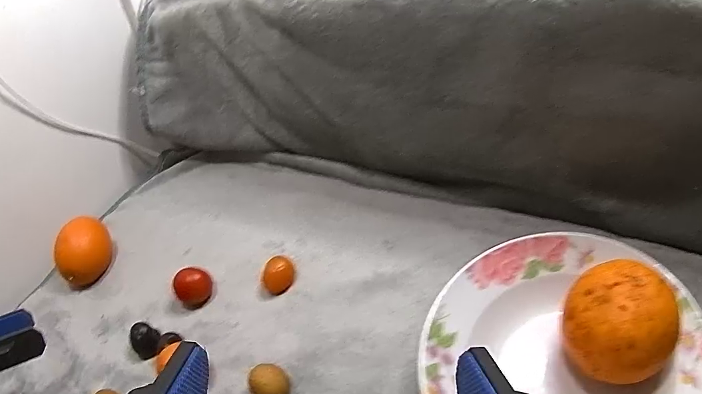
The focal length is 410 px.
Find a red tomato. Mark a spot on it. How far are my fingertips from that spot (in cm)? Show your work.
Where the fingertips would meet: at (332, 357), depth ≈ 12.9 cm
Red tomato: at (191, 284), depth ≈ 30.7 cm
Forward = object depth − fingertip depth = 30.7 − 12.9 = 17.8 cm
Right of the fingertips ≈ -10.8 cm
Down from the fingertips ≈ -0.5 cm
Total distance = √(forward² + right² + down²) = √(17.8² + (-10.8)² + (-0.5)²) = 20.8 cm
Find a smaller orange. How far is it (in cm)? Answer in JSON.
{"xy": [80, 251], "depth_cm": 35.1}
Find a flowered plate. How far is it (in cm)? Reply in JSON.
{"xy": [501, 302], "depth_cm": 23.5}
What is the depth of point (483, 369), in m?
0.10
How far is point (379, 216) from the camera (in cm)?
34.1
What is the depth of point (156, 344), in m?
0.28
